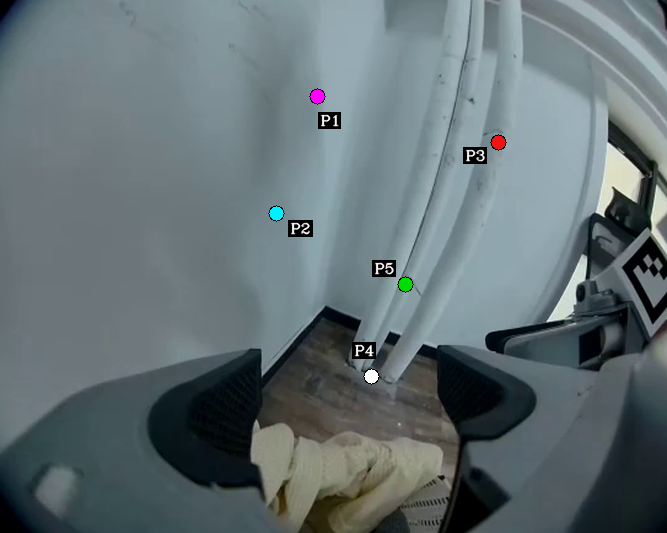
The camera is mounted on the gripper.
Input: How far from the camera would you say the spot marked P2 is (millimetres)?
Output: 427
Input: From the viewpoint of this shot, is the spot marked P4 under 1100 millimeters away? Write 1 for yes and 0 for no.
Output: 1
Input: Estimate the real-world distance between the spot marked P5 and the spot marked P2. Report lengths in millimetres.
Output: 458
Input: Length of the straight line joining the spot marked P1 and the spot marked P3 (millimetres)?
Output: 503
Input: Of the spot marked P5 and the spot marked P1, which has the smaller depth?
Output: spot marked P1
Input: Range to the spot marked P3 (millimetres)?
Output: 336
